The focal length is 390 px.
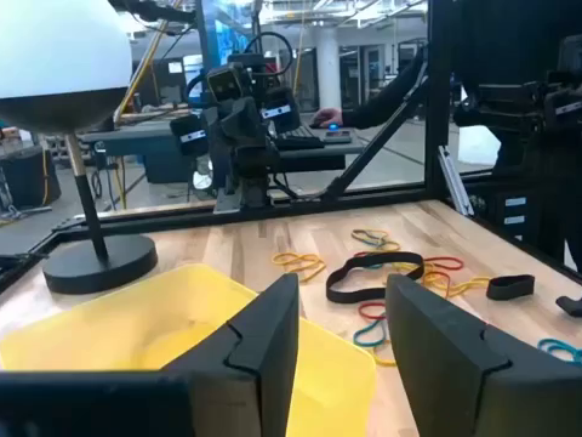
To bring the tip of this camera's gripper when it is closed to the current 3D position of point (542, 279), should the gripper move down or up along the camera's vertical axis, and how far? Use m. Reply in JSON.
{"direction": "down", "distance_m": 0.048}

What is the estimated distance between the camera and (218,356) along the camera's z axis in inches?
2.46

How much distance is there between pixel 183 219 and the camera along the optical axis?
2.281 feet

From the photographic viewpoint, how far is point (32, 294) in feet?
1.715

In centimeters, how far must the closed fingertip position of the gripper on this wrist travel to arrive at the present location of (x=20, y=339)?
32.3

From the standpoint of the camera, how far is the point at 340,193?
2.402 feet

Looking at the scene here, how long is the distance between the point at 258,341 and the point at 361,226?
21.95 inches

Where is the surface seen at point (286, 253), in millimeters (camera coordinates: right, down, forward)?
(-5, 49, 555)

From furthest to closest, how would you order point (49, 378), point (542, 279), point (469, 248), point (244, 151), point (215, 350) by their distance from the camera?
1. point (244, 151)
2. point (469, 248)
3. point (542, 279)
4. point (215, 350)
5. point (49, 378)

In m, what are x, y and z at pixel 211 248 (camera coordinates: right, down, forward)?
(-0.117, 0.044, 0.590)

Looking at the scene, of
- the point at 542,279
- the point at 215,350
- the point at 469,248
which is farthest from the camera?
the point at 469,248

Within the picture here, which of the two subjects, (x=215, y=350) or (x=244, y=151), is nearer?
(x=215, y=350)

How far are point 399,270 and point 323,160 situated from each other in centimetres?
34.2

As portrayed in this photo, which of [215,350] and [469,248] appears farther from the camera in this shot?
[469,248]

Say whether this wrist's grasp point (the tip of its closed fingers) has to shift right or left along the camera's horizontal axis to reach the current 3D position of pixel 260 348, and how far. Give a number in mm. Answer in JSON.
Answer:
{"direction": "left", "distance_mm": 20}

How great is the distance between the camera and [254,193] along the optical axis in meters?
0.727

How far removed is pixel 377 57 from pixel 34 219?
2903 millimetres

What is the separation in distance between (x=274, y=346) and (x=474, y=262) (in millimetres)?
474

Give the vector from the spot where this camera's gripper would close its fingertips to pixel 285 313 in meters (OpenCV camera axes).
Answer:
(-0.016, -0.001, -0.028)

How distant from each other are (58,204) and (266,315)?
3506 mm

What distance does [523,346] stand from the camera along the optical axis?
0.064 meters

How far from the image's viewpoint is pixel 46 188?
3.357 m

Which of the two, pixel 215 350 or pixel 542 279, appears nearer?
pixel 215 350

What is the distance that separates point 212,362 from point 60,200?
363.4 centimetres

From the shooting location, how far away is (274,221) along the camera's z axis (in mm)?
658

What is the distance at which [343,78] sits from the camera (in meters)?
3.352

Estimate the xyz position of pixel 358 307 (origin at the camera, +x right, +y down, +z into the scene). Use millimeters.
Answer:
(73, 97, 423)
